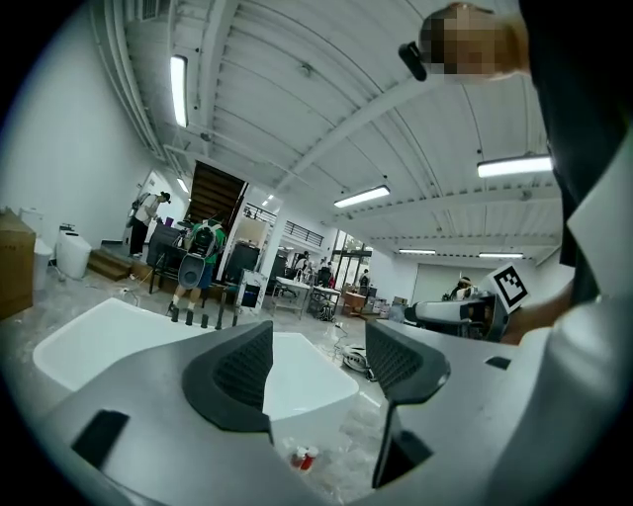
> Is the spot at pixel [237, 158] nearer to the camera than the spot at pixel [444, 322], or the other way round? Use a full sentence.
In the depth comparison of the spot at pixel [444, 322] and the spot at pixel [237, 158], the closer one is the spot at pixel [444, 322].
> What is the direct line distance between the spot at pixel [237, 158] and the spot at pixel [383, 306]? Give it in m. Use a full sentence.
The vector from the spot at pixel [237, 158] to the spot at pixel [383, 306] has a length of 6.74 m.
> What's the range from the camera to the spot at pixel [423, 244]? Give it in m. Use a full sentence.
The camera is separated from the spot at pixel [423, 244] by 4.02 m.
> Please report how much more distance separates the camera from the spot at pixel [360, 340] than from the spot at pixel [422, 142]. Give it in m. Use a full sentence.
The depth offset of the spot at pixel [360, 340] relative to the spot at pixel [422, 142] is 1.51 m.
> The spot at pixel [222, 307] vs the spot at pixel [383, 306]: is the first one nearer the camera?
yes
